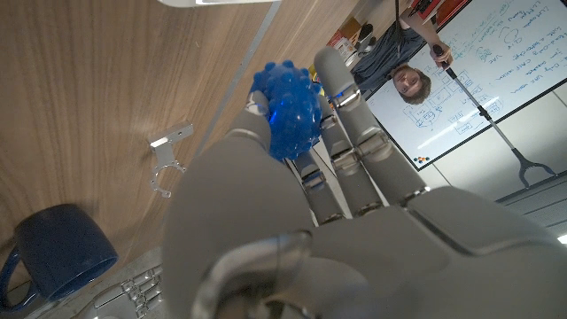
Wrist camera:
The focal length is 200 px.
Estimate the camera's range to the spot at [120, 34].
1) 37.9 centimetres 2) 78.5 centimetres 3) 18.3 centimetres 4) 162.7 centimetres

3

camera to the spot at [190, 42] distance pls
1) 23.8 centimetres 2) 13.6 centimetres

1

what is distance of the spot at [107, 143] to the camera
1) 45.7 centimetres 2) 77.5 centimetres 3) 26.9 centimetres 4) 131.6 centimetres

3

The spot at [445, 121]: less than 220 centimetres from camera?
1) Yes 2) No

1

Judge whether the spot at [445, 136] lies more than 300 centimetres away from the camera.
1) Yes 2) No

2

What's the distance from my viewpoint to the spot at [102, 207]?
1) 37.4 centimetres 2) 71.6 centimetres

1

